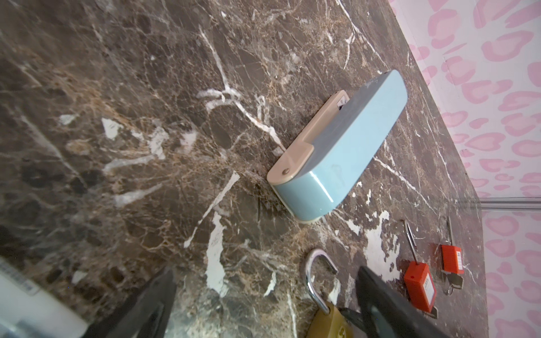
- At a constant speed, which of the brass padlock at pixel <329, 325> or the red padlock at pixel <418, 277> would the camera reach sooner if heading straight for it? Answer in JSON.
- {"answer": "the brass padlock"}
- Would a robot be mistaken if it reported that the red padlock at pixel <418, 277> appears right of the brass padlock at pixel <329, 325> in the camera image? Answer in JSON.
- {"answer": "no"}
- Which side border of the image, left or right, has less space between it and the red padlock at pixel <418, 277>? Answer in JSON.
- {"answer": "right"}
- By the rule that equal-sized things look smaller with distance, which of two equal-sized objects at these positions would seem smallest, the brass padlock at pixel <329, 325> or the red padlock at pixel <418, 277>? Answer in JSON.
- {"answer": "the red padlock"}
